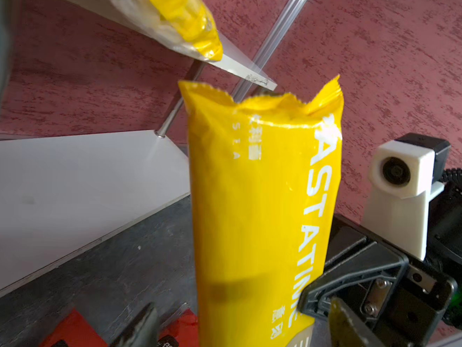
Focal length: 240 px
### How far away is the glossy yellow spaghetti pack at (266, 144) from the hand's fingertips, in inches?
2.5 inches

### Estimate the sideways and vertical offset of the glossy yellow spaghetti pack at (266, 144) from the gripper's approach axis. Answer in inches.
0.4 inches right, then 2.2 inches up

